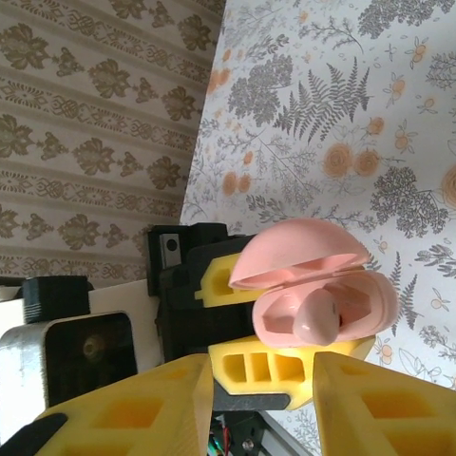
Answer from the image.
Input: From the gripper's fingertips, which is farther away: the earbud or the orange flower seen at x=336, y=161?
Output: orange flower
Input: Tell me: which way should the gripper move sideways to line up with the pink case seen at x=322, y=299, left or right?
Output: right
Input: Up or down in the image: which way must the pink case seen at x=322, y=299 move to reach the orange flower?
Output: up
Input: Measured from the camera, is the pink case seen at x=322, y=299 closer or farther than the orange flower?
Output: closer
